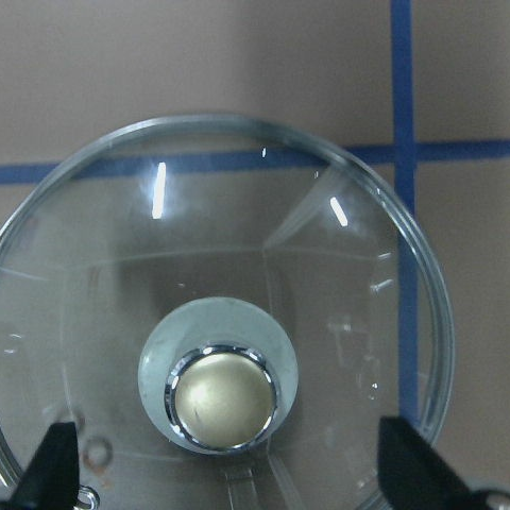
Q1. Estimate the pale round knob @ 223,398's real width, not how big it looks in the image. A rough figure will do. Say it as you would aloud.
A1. Thirty-eight millimetres

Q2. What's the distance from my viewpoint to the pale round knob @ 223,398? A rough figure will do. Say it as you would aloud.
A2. One hundred eighty-five millimetres

